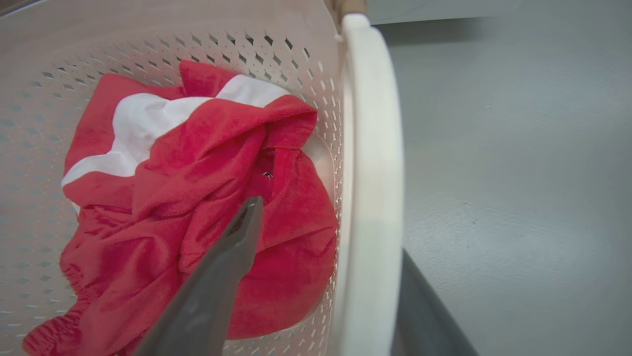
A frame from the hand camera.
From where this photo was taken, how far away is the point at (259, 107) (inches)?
6.2 in
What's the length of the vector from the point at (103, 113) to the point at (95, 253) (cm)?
9.9 cm
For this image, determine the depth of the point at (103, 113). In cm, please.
16.2 cm
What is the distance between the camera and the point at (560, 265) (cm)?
17.2 cm
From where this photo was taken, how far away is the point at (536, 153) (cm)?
19.0 cm
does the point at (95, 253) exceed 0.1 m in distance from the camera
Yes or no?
yes
